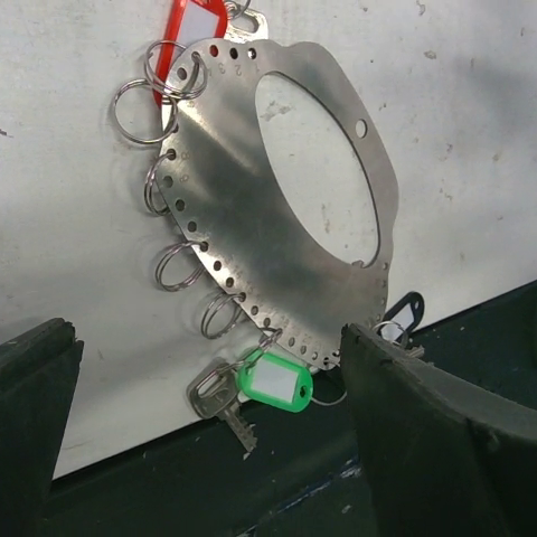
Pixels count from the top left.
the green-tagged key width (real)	23 millimeters
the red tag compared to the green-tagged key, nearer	The red tag
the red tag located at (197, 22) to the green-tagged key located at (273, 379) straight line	153 millimeters
